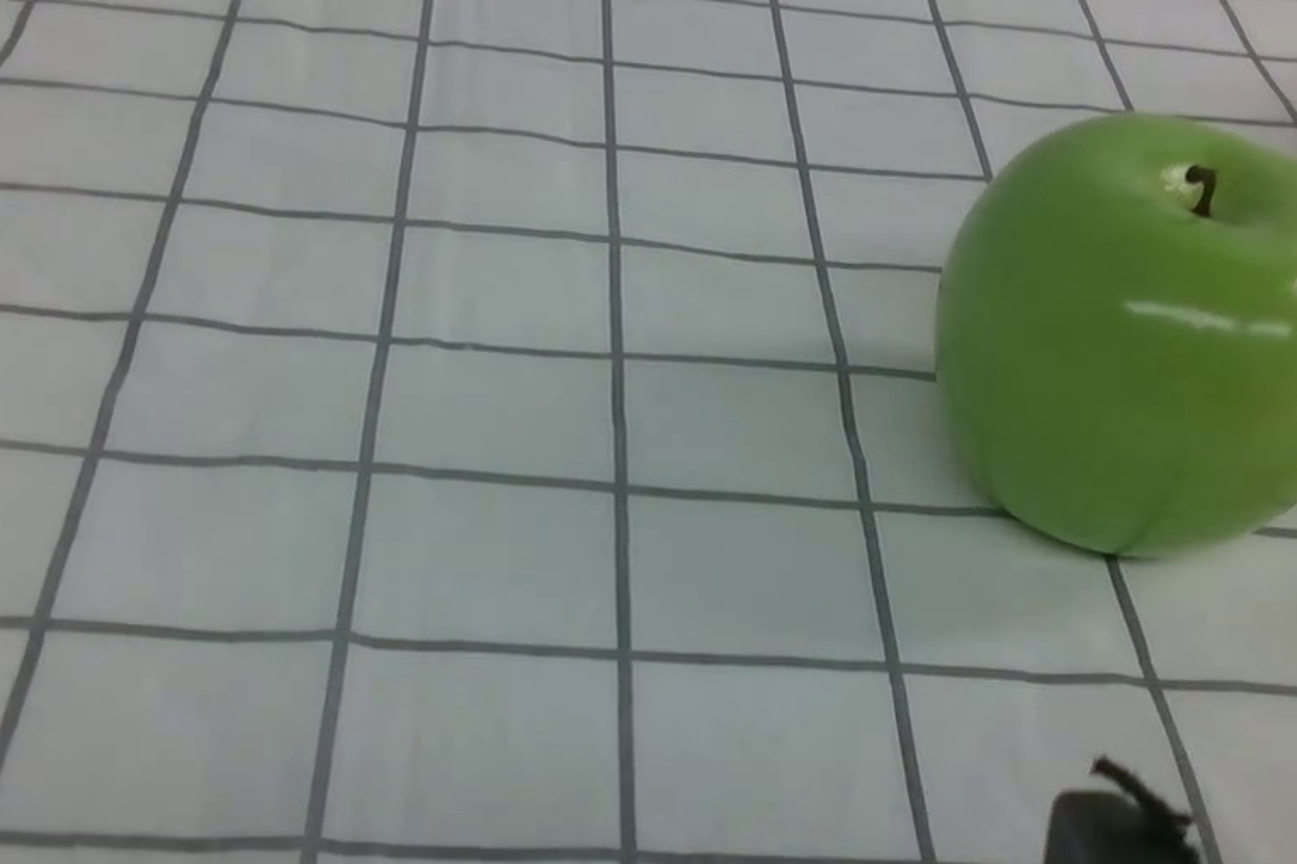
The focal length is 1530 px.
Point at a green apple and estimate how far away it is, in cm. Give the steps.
Location: (1161, 283)
Edge pixels: (1078, 545), (1234, 136)
Size in the image = √((1234 − 1078)² + (545 − 136)²) = 438 px
True size ≈ 7.7 cm
Depth = focal length × true size ÷ size in the image = 1530 × 7.7 ÷ 438 = 26.9 cm
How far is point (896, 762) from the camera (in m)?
0.255
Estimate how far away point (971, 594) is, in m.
0.284
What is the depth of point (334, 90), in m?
0.371
